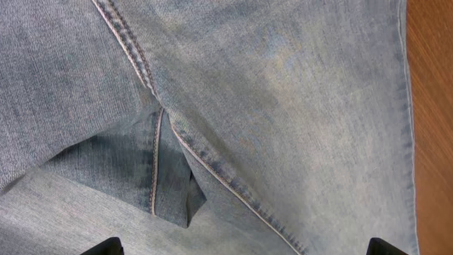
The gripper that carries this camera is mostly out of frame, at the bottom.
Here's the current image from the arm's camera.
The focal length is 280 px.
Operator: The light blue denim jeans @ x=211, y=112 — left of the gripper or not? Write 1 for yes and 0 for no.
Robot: 1
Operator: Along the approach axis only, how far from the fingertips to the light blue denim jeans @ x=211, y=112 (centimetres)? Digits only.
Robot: 13.8
